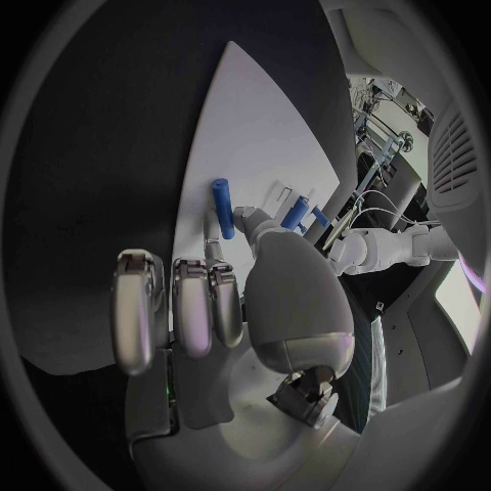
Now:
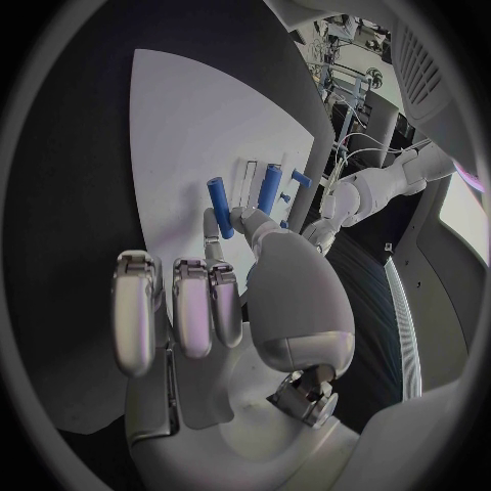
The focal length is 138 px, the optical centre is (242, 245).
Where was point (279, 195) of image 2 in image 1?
[297, 224]
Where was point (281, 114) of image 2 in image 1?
[320, 153]
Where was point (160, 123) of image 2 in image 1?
[227, 121]
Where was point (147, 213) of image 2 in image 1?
[189, 197]
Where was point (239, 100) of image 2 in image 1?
[293, 130]
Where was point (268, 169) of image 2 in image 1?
[298, 200]
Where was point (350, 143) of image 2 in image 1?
[367, 195]
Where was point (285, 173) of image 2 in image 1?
[310, 207]
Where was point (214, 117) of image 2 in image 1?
[270, 136]
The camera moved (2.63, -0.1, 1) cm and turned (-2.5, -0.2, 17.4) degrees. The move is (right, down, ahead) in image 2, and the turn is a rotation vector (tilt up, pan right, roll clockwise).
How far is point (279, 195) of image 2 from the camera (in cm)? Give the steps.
Match in image 1: (297, 224)
Lens distortion: too large to triangulate
Depth ≈ 27.5 cm
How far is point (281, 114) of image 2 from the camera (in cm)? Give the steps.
Match in image 1: (320, 153)
Lens distortion: too large to triangulate
Depth ≈ 16.9 cm
